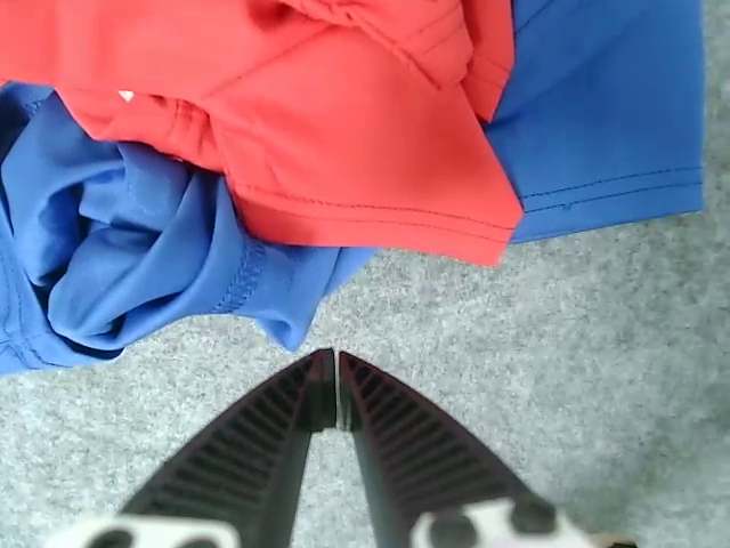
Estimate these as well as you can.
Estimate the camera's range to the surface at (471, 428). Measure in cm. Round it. approximately 24cm
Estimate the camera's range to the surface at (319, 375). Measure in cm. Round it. approximately 12cm
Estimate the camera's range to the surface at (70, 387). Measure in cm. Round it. approximately 24cm
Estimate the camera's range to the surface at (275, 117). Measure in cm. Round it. approximately 15cm
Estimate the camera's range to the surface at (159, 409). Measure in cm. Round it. approximately 24cm
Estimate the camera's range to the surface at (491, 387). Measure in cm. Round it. approximately 23cm
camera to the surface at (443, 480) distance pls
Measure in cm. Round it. approximately 8cm
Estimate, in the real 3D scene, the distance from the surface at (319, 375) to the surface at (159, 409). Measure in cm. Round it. approximately 15cm
